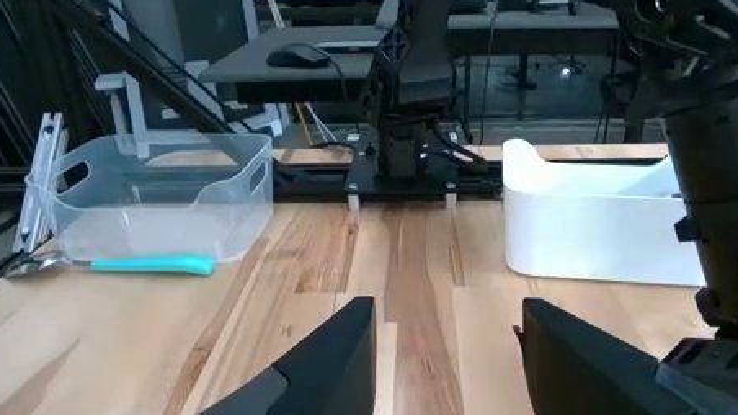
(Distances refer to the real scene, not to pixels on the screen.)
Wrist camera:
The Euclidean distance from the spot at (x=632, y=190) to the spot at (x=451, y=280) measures 218 millimeters.
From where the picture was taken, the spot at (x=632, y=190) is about 513 millimeters away.
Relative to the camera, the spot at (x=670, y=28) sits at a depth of 236 millimeters.
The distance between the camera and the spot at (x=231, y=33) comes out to 1904 millimeters.
